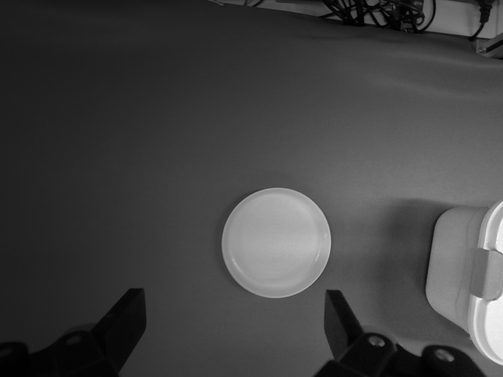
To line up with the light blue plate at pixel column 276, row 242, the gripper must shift right.
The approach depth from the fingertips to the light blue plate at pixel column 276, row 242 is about 36.1 centimetres.
